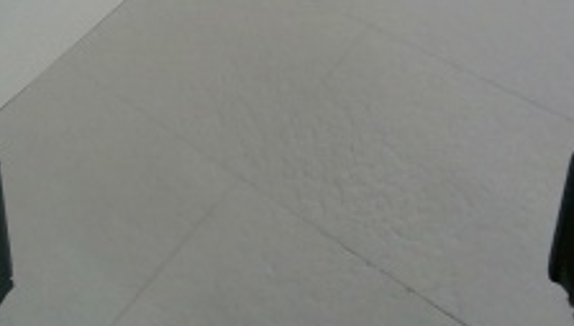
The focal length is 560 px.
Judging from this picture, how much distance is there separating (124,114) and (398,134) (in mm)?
108

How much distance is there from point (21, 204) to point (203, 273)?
0.074m

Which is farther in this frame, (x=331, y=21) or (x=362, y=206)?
(x=331, y=21)

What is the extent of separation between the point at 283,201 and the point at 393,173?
0.042 meters

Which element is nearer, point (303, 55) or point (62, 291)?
point (62, 291)

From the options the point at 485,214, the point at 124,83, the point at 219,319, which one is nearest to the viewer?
the point at 219,319

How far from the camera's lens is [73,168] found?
0.206m

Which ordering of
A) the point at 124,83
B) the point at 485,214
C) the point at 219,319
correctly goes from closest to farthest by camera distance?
the point at 219,319
the point at 485,214
the point at 124,83

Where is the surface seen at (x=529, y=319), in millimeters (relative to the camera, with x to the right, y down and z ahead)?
(75, 48, 184)

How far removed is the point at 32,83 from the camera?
225mm

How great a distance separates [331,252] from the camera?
0.193 metres

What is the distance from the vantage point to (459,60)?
0.772 ft

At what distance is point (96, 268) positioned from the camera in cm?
18.7

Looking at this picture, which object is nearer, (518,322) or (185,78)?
(518,322)

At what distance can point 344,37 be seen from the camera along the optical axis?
24.1 cm

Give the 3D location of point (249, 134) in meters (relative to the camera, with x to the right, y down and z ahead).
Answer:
(-0.015, -0.011, 0.215)

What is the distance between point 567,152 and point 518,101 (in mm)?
26

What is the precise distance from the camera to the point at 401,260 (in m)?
0.192

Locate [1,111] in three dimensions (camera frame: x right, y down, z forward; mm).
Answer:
(-118, -21, 218)

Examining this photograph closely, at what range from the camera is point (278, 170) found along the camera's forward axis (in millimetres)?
208

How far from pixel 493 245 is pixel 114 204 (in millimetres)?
132

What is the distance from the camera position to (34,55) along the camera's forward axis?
0.764ft

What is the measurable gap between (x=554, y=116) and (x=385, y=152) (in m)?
0.067
